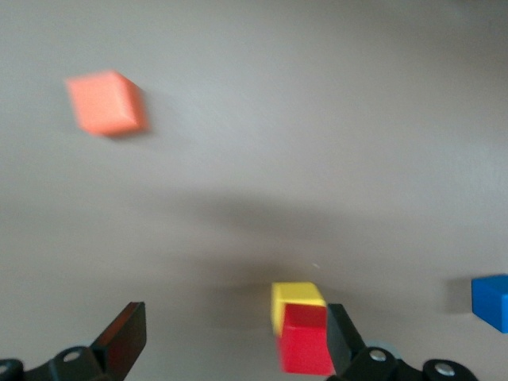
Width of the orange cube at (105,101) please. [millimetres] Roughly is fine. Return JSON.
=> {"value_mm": 75}
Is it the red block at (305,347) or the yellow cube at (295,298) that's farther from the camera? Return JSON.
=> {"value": "yellow cube"}
